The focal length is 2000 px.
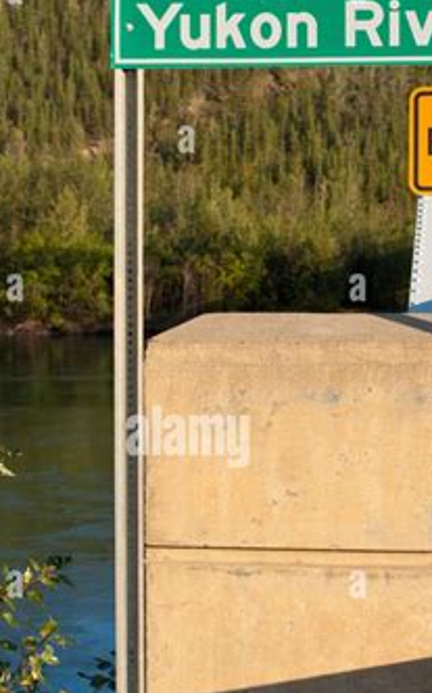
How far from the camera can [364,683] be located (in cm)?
680

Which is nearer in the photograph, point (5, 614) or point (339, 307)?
point (5, 614)

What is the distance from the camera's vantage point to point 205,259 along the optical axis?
7832 centimetres

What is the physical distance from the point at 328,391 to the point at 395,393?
224 millimetres

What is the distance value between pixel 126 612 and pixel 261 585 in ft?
1.62

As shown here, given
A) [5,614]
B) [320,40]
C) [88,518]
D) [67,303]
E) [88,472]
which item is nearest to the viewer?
[320,40]

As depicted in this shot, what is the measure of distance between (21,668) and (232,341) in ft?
6.33

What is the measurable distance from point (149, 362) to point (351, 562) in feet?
3.18

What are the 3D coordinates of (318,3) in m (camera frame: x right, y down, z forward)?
(0.31, -1.03, 6.12)

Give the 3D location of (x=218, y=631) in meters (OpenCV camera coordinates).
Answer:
(0.01, 0.98, 6.83)

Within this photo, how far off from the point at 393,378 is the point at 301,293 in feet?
233

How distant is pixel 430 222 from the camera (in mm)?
14847

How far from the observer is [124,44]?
6.20m

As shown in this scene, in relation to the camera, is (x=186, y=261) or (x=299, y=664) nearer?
(x=299, y=664)

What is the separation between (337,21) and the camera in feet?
20.1

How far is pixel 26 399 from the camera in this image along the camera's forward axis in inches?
1643

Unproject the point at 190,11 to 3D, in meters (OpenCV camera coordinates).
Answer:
(-0.08, -1.02, 6.16)

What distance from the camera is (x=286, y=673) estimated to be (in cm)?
682

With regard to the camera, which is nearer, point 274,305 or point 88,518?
point 88,518

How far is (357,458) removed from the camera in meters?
6.75

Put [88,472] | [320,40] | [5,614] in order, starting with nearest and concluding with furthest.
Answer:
[320,40], [5,614], [88,472]

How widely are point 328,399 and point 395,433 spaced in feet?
0.83

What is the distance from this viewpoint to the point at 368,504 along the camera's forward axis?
675cm
